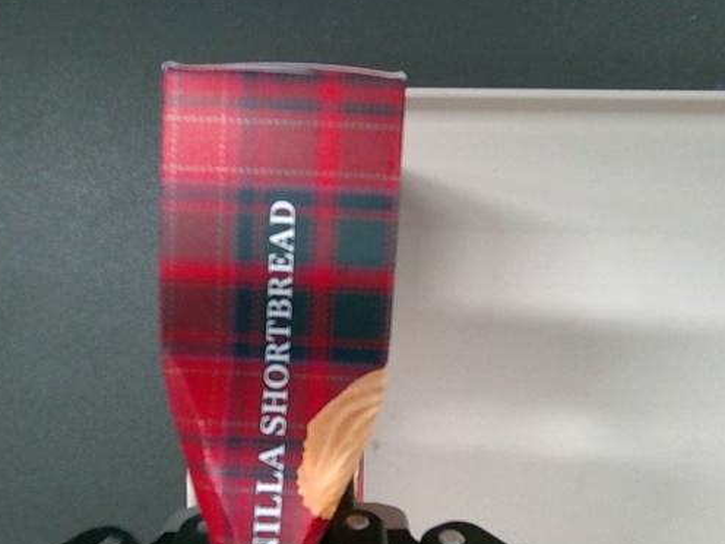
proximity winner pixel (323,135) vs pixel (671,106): Pixel (323,135).
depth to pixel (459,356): 21.7cm.
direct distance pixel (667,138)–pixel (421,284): 10.6cm.
